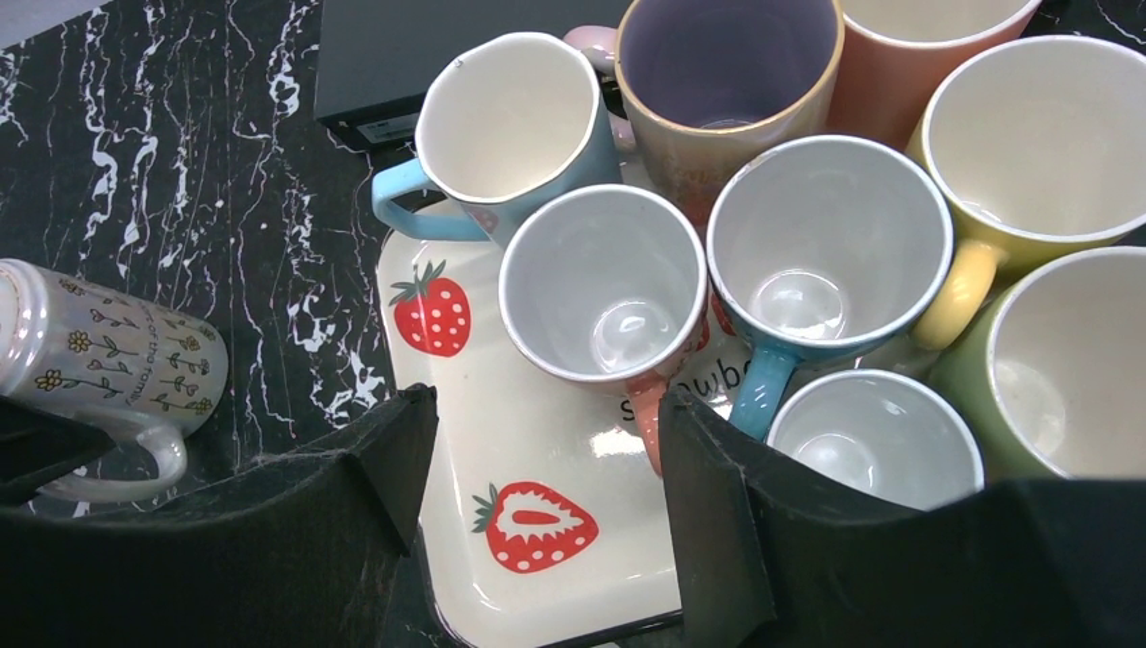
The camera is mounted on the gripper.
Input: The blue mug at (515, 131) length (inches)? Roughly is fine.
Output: 5
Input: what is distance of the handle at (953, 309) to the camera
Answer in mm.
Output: 200
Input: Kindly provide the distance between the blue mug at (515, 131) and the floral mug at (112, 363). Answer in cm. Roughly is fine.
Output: 24
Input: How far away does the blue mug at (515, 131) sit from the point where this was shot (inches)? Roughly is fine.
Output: 10
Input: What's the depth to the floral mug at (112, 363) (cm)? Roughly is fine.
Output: 30
